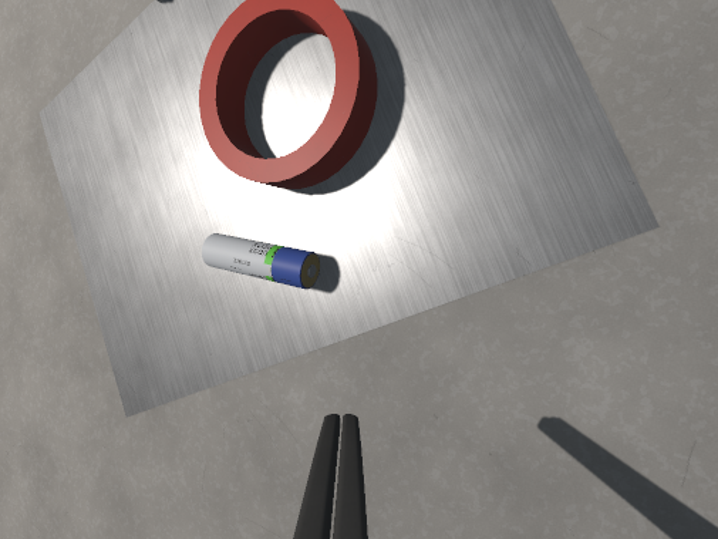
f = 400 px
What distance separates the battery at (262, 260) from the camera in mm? 218 mm
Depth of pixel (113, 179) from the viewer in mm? 296 mm
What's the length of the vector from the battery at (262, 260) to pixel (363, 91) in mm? 102 mm
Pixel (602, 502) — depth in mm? 174 mm
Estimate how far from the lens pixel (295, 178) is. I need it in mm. 207 mm
